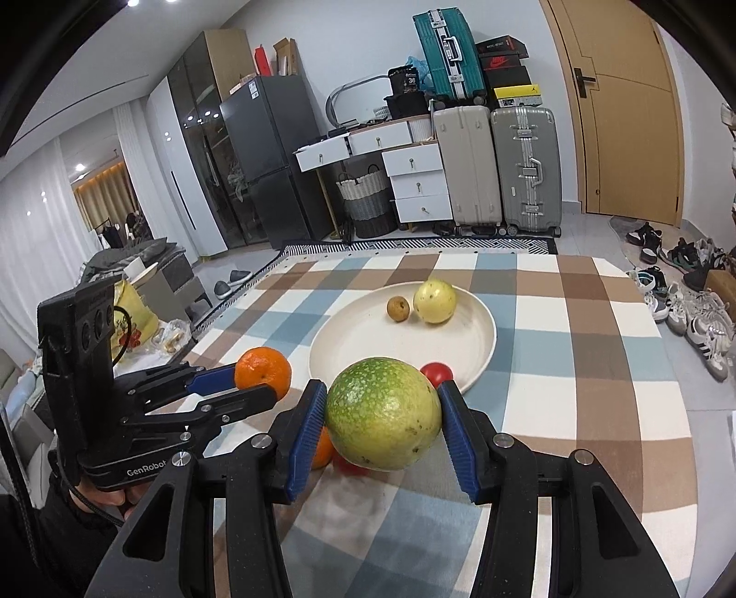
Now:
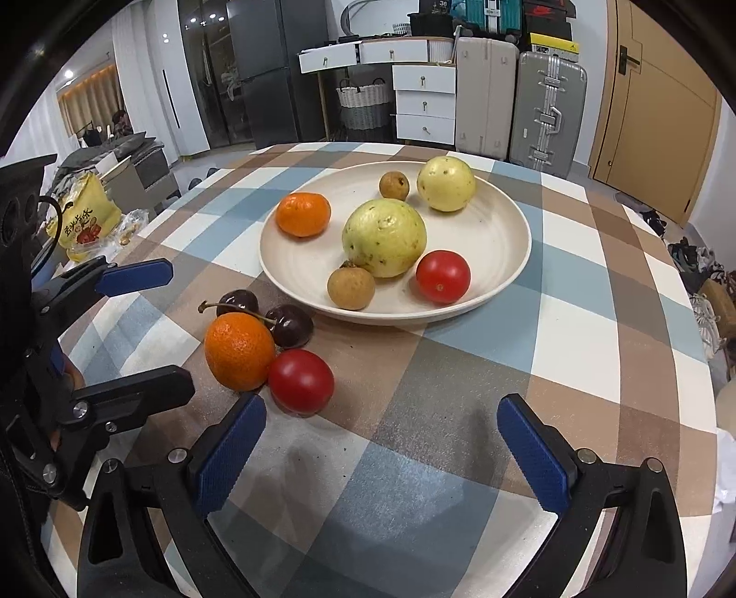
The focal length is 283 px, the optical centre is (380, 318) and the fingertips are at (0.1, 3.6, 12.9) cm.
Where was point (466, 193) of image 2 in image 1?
[449, 307]
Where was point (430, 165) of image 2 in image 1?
[420, 291]
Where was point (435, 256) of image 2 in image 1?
[427, 367]
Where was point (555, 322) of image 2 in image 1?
[522, 392]
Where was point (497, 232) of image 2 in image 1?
[476, 331]
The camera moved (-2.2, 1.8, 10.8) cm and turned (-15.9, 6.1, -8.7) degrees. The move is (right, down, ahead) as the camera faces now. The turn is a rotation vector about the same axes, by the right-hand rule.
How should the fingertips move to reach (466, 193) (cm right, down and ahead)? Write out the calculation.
Match in image 1: (449, 307)
Lens distortion: too large to triangulate
Depth by eye: about 24.0 cm
Right of the camera: about 8.1 cm
Down from the camera: about -11.8 cm
From the fingertips = (right, down, depth) - fingertips = (8.1, -11.8, 24.0) - (0.1, 3.6, 12.9) = (8.0, -15.4, 11.1) cm
Is that point where the fingertips would close? no
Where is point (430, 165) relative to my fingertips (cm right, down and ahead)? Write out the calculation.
Match in image 1: (420, 291)
Lens distortion: too large to triangulate
Depth by eye: about 23.6 cm
Right of the camera: about 4.7 cm
Down from the camera: about -14.4 cm
From the fingertips = (right, down, depth) - fingertips = (4.7, -14.4, 23.6) - (0.1, 3.6, 12.9) = (4.6, -18.0, 10.7) cm
Is that point where the fingertips would close? no
